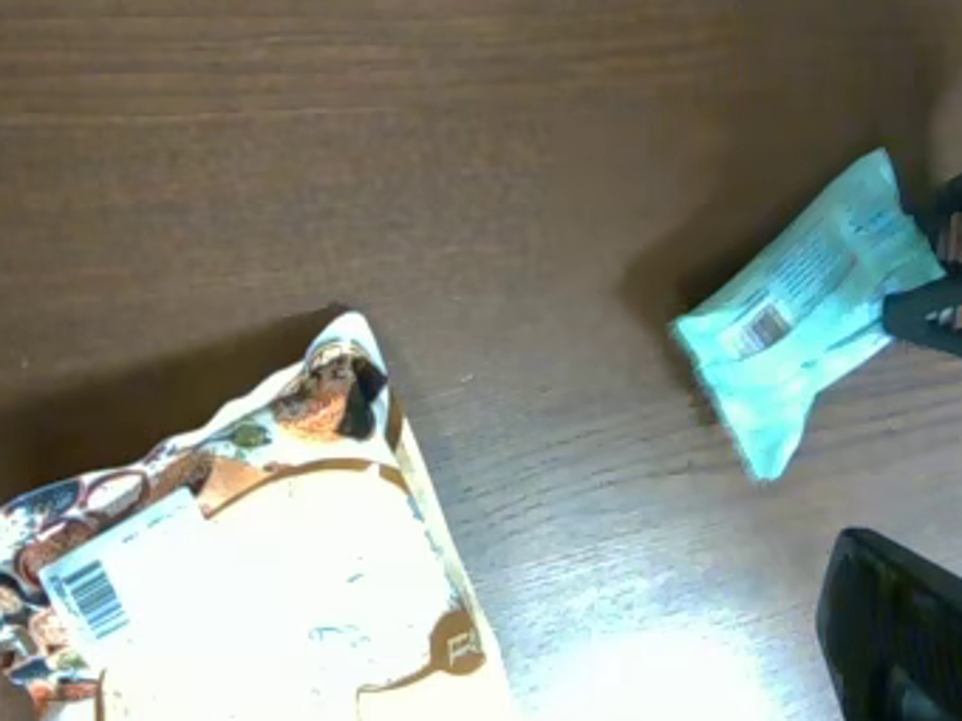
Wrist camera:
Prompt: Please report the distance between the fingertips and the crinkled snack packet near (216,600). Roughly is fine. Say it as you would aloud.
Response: Twenty-one centimetres

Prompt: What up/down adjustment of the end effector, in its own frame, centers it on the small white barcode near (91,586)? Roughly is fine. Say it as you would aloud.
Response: Down thirteen centimetres

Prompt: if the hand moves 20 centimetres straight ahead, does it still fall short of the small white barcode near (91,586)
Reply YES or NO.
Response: NO

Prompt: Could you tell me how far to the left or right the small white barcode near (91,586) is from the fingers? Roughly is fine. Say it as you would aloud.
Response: Left eight centimetres

